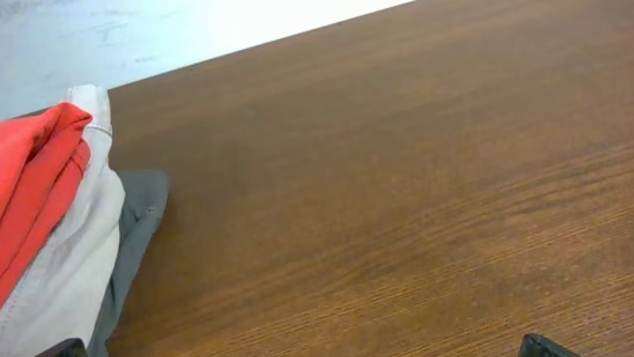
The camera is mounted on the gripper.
> Camera-to-pixel <523, 29> range in millimetres?
511
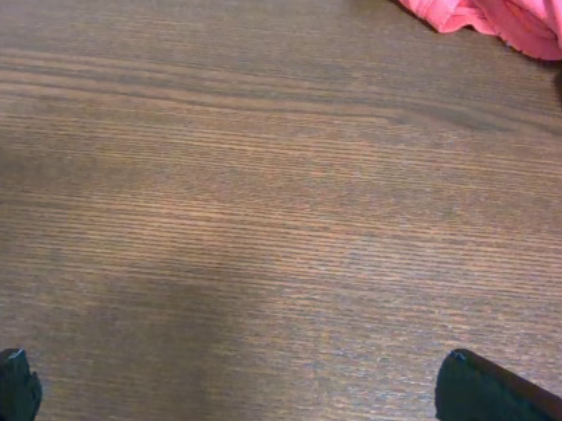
> Camera-to-pixel <75, 318> range in millimetres?
174
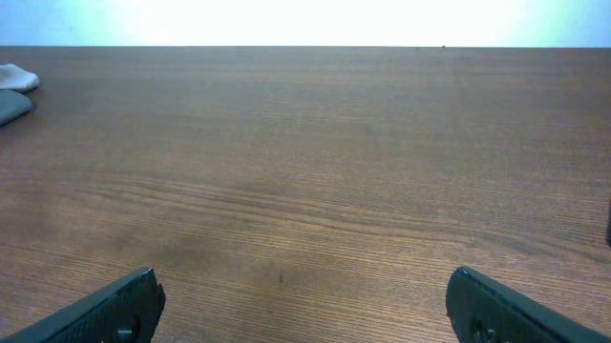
> Camera-to-pixel <484, 73> range in millimetres?
468
